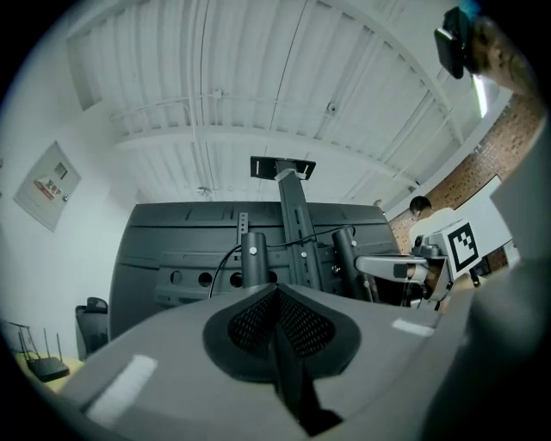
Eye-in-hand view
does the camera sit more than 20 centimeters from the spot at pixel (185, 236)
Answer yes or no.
yes
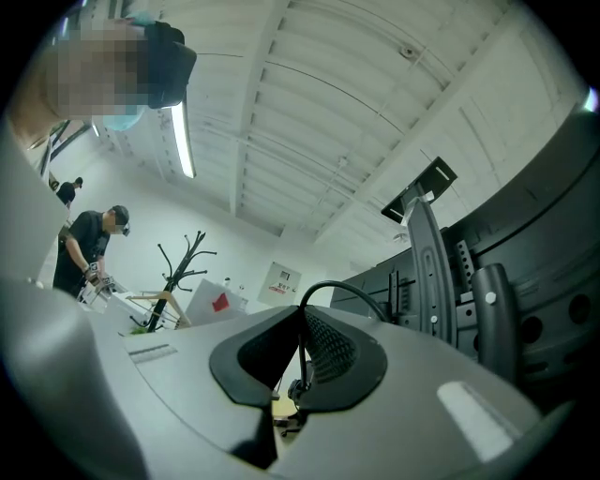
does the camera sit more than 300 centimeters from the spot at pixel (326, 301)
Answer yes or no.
no
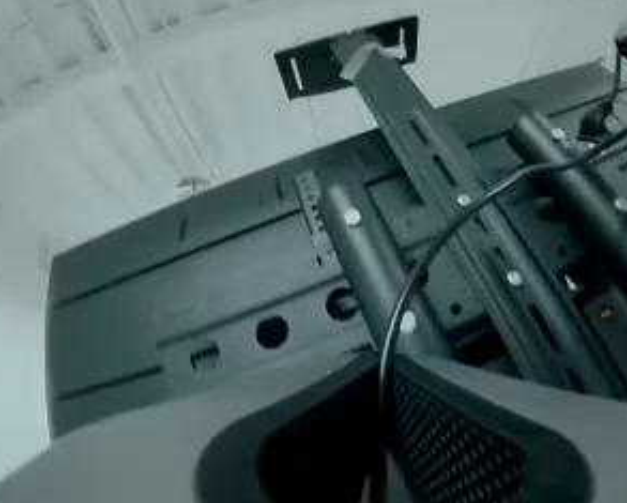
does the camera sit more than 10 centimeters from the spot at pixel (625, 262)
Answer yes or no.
yes
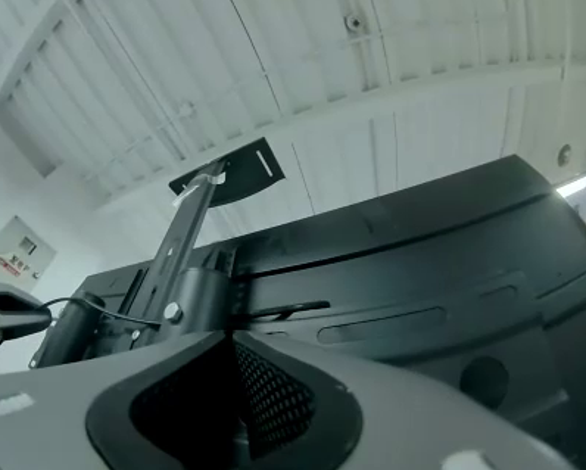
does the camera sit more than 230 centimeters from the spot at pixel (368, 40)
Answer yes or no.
no
